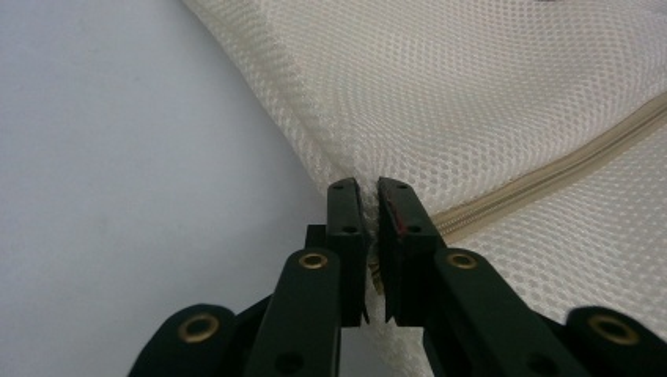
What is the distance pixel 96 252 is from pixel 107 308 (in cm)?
2.3

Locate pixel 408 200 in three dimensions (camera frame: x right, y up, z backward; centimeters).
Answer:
(2.1, -0.3, -9.3)

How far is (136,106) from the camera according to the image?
16.7cm

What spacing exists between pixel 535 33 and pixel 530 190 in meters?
0.12

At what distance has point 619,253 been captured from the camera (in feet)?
0.50

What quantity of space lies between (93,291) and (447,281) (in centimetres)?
12.8

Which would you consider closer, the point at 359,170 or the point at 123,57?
the point at 359,170

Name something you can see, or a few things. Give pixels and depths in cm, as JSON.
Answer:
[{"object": "zip", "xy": [551, 168], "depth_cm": 17.2}]

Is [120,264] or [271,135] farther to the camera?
[271,135]

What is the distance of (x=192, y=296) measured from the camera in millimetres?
129

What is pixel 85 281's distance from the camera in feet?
0.42

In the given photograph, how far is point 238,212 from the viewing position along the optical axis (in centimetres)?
14.7

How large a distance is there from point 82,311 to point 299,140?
0.10 m

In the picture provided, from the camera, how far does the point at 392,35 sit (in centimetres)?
20.7

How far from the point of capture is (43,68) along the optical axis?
0.565ft

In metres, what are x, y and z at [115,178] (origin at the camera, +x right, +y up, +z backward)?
(-0.095, 0.004, -0.148)

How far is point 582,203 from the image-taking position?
168mm

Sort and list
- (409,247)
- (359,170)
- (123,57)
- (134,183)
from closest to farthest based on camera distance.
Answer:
1. (409,247)
2. (359,170)
3. (134,183)
4. (123,57)
